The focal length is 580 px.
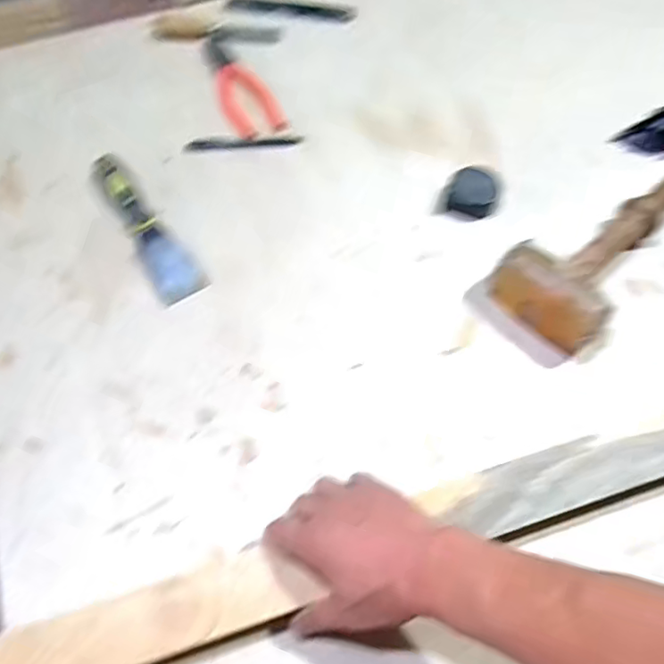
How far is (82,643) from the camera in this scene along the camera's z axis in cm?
41.4

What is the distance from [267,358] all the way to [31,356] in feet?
0.74

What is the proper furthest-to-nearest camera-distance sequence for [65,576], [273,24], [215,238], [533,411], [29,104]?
[273,24] > [29,104] > [215,238] > [533,411] > [65,576]

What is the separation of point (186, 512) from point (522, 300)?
36.3 cm

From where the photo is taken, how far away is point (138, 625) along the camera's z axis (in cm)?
42.1

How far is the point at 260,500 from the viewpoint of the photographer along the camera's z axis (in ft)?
1.65

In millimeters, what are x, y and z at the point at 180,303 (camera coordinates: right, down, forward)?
(-154, -29, 588)

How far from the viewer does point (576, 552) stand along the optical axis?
0.47 meters

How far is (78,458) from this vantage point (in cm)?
51.2

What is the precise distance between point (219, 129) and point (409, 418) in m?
0.41

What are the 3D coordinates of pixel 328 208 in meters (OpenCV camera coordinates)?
(-0.003, -0.138, 0.643)

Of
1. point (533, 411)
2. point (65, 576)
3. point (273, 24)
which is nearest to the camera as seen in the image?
point (65, 576)

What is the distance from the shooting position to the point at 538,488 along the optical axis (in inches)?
18.22

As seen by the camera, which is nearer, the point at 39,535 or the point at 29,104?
the point at 39,535

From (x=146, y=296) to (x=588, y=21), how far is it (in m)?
0.69

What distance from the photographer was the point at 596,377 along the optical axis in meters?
0.54

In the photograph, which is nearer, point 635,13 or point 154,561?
point 154,561

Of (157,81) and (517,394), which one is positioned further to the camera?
(157,81)

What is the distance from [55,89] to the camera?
70.2 centimetres

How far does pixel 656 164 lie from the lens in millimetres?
660

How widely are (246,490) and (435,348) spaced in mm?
222

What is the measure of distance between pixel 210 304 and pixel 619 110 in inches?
21.74

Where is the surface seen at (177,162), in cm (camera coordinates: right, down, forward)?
(-17.8, -19.5, 66.4)
